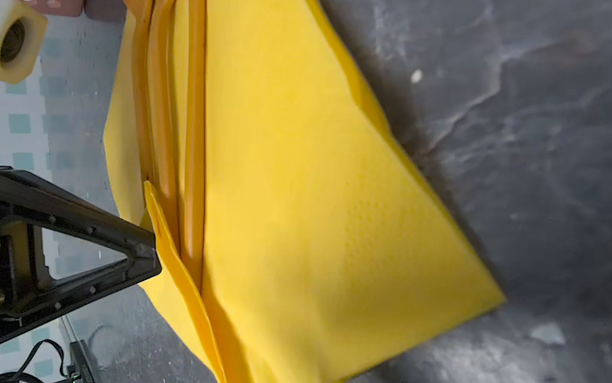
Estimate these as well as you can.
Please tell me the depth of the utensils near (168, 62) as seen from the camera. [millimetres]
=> 167 mm
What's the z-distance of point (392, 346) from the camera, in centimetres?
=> 8.4 cm
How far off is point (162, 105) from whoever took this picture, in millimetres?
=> 168 mm
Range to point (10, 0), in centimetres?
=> 13.8 cm
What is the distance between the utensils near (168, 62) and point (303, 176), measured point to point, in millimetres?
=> 100 mm
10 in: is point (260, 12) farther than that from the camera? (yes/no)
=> no
